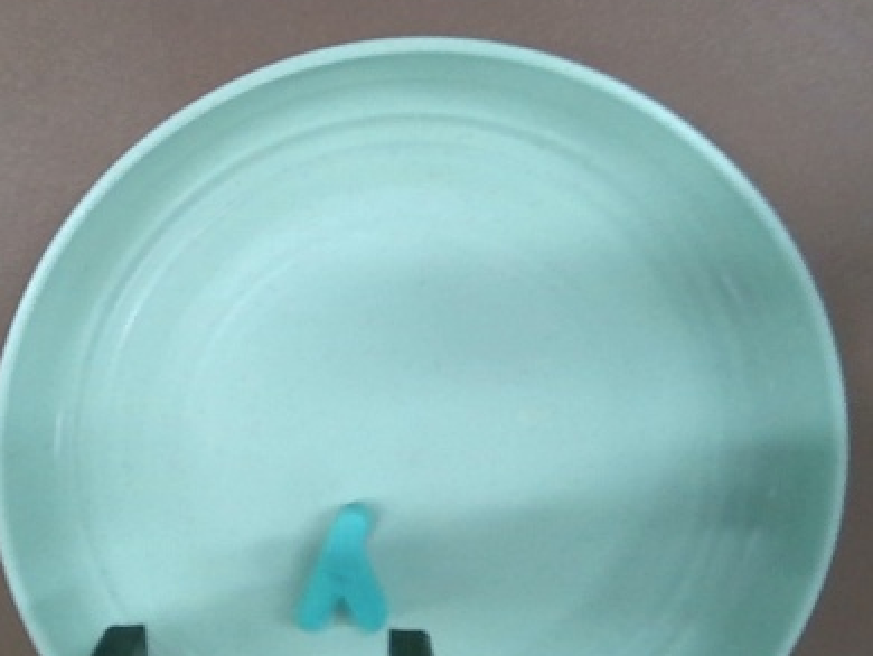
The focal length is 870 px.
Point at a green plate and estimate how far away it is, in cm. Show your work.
Location: (444, 283)
Endpoints: (1, 549), (825, 319)
Size in pixels = sqrt((825 - 1)^2 + (549 - 319)^2) = 855 px
Actual size ≈ 19.5 cm
Distance = focal length * actual size / size in pixels = 870 * 19.5 / 855 = 19.8 cm
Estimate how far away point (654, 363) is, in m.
0.211
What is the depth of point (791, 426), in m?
0.202
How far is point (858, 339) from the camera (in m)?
0.218
